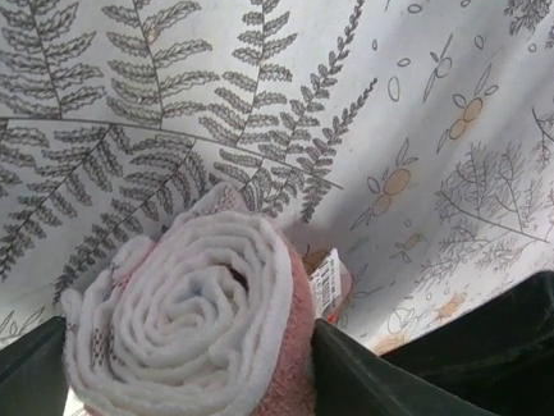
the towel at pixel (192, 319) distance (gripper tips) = 2.2cm
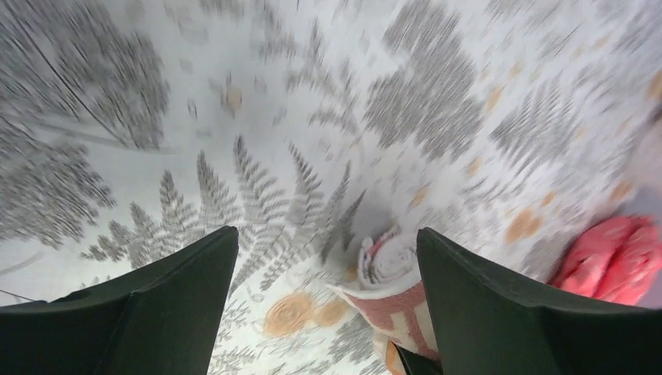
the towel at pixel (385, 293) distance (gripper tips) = 6.8cm
